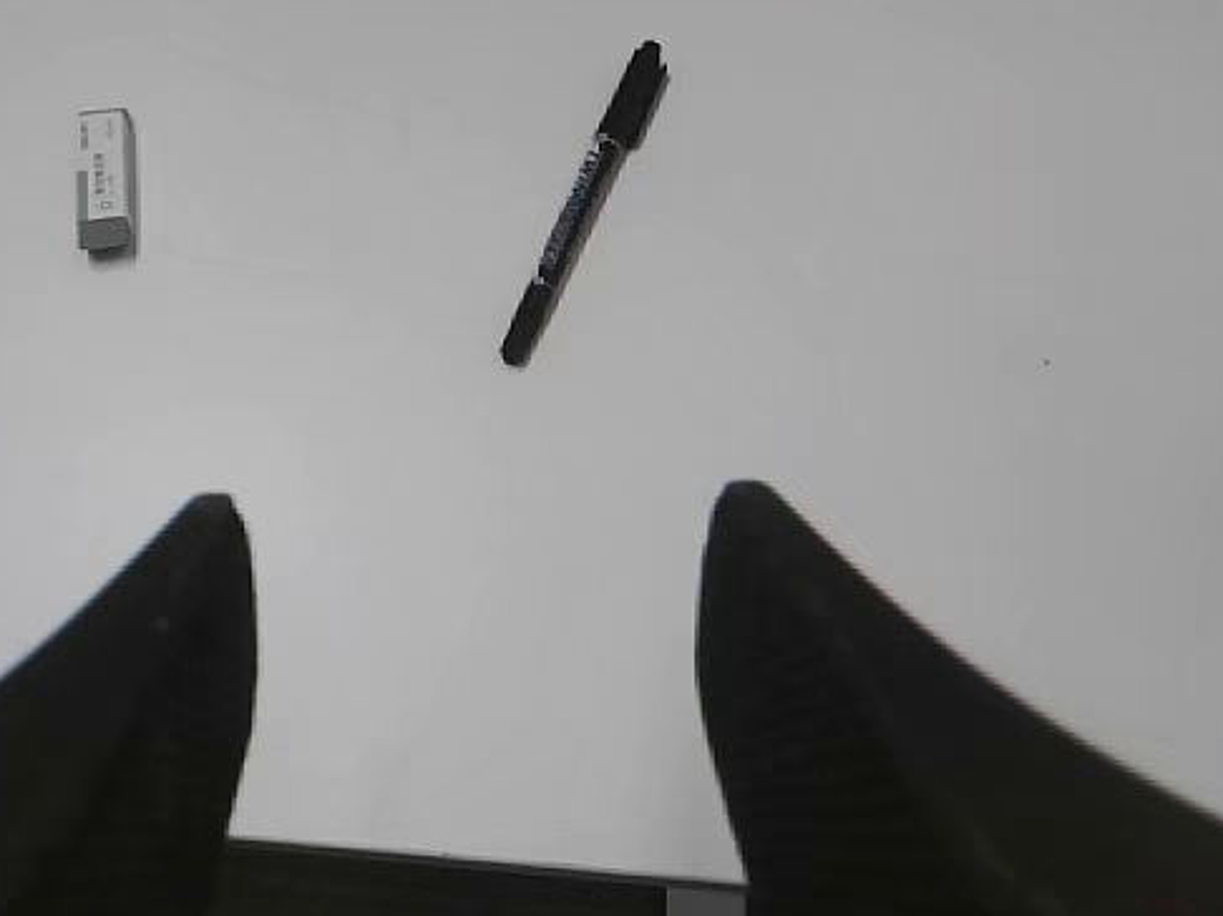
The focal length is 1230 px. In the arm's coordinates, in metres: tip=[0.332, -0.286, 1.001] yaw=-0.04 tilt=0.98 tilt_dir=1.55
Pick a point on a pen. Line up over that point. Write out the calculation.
Pen: at (622, 129)
Going straight down, the gripper lands at: (501, 895)
Error right in the picture ≈ 0.046 m
Error up in the picture ≈ 0.232 m
Picture right, in the arm's axes = (cos(yaw), sin(yaw)) = (cos(-0.04), sin(-0.04)) = (0.999, -0.040)
Picture up, in the arm's axes = (-sin(yaw), cos(yaw)) = (0.040, 0.999)
Move = error right * picture right + error up * picture up = 0.046 * (0.999, -0.040) + 0.232 * (0.040, 0.999) = (0.055, 0.230) m
New position = tip + move = (0.332, -0.286) + (0.055, 0.230) = (0.387, -0.056) m
Distance to move = sqrt(0.055^2 + 0.230^2) = 0.236 m
Already lined up (within 0.02 m)? 0.236 >= 0.02, so no
